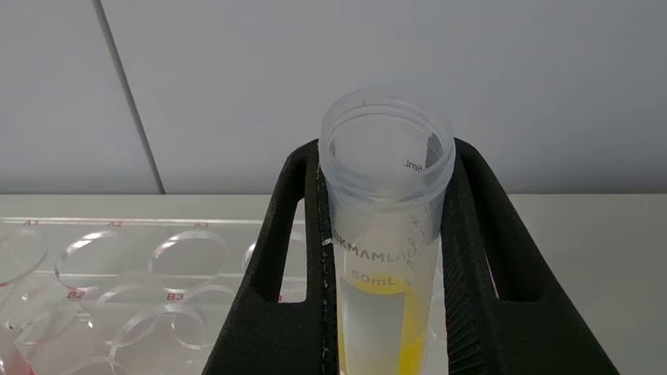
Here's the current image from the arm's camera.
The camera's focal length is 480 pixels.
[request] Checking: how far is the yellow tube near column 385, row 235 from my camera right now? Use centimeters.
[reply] 15.3 cm
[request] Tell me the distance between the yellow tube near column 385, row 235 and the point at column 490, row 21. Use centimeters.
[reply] 16.5 cm
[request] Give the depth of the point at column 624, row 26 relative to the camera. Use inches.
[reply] 10.2 in
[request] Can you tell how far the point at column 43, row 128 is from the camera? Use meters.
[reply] 0.309 m
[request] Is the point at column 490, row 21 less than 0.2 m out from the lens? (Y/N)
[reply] N
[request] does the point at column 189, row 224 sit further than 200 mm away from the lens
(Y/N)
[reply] Y
